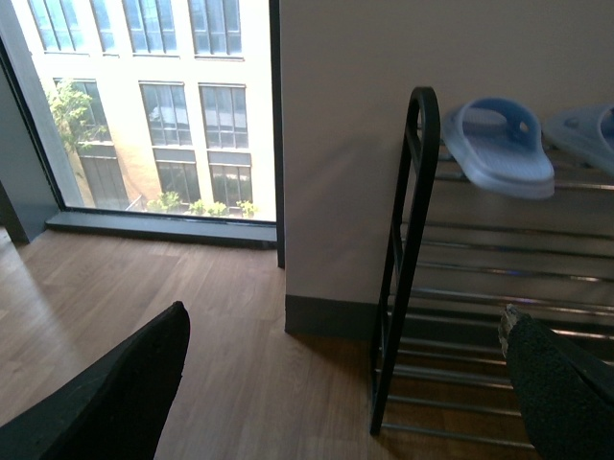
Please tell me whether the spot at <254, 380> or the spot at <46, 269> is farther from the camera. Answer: The spot at <46, 269>.
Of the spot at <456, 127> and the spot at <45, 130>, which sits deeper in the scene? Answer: The spot at <45, 130>.
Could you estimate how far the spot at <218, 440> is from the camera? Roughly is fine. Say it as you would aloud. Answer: Sixty-two centimetres.
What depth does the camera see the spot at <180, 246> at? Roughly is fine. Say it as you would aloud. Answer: One hundred eleven centimetres.
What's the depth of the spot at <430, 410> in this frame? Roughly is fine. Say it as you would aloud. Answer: Sixty-five centimetres.
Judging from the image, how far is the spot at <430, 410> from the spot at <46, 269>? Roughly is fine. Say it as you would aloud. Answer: One hundred one centimetres.
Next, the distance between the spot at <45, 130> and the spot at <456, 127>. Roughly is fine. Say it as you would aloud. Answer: One hundred fourteen centimetres.
